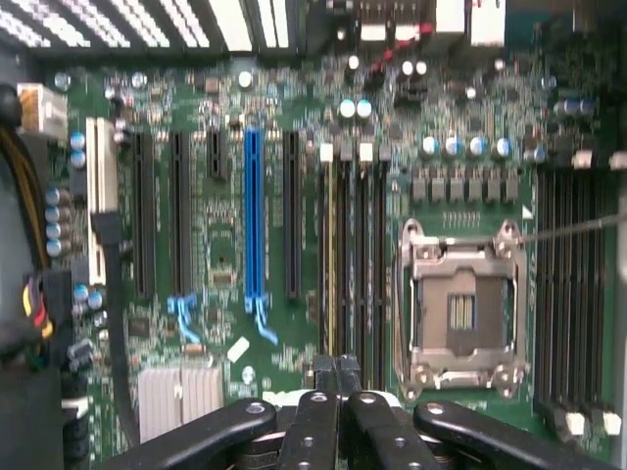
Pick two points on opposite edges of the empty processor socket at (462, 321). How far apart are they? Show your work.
Actual size ≈ 8.4 cm
Edges: (462, 238), (462, 386)
Size in pixels = 386 − 238 = 148 px
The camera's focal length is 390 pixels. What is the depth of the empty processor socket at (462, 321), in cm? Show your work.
Distance = focal length × actual size / size in pixels = 390 × 8.4 / 148 = 22.1 cm
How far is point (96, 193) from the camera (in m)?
0.199
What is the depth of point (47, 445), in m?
0.183
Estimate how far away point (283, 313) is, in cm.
21.7
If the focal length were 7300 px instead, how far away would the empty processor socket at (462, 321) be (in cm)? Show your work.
Distance = focal length × actual size / size in pixels = 7300 × 8.4 / 148 = 414.3 cm
